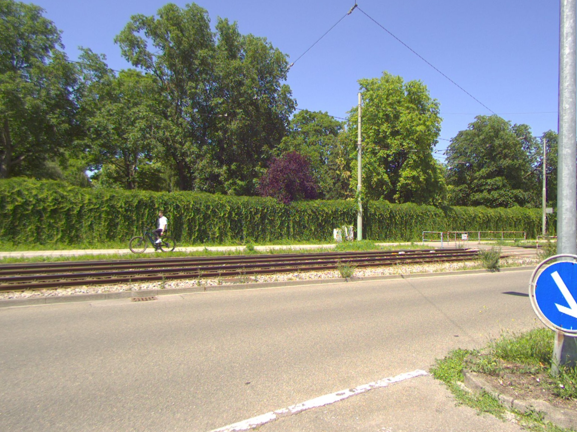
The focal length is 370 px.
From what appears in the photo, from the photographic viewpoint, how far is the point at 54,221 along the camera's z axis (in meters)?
17.6

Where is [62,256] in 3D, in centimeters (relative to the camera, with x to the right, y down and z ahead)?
(-826, 142, 1373)

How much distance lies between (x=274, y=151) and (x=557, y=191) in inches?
1568

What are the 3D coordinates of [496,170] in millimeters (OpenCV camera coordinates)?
(25852, -5462, 45496)

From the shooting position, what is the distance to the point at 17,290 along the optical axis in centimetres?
812

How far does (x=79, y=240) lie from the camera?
18.0m

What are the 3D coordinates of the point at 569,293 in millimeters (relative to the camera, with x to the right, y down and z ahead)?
(5958, 1590, 7698)

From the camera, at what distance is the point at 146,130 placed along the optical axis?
26.4m

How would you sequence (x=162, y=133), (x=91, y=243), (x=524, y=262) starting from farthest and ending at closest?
(x=162, y=133) → (x=91, y=243) → (x=524, y=262)

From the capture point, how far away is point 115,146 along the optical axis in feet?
79.0

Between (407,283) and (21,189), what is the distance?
1724 centimetres

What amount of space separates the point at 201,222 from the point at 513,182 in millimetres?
37551

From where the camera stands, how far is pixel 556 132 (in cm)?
3954

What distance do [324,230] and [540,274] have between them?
22.1 meters

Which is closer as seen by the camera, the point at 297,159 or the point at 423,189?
the point at 297,159

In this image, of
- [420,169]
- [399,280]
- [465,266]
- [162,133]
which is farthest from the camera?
[420,169]

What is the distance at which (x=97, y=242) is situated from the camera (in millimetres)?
18227

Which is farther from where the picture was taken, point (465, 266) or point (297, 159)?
point (297, 159)

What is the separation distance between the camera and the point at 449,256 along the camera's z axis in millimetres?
15995

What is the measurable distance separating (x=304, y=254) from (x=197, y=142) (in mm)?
13406

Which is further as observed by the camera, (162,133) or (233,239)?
(162,133)

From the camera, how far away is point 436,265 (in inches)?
467

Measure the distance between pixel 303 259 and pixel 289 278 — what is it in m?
4.60
